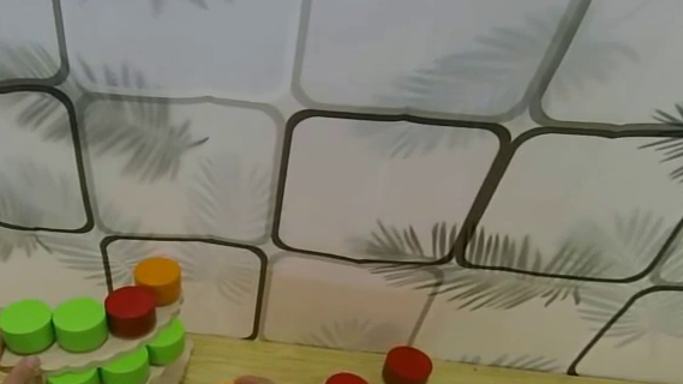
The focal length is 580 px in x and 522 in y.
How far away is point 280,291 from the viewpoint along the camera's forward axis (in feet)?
2.212

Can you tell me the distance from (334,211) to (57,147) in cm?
28.3

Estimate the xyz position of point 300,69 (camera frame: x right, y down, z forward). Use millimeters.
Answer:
(-35, -113, 490)

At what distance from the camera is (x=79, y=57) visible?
46.7 cm

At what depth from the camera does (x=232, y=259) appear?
0.651m

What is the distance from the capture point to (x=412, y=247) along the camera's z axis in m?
0.626

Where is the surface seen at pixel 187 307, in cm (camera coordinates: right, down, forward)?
(-19.1, 16.2, 69.9)

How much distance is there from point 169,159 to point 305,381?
34.3cm

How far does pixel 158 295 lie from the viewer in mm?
584

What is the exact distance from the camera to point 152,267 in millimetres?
609

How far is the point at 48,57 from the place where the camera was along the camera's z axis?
46.3 cm

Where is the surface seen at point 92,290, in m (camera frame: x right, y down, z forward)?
(-0.300, 0.132, 0.653)

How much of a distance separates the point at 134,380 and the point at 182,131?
29.3 cm

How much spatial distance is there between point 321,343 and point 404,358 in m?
0.105

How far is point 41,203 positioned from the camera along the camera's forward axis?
55.9cm

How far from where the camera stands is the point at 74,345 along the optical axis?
0.532 m
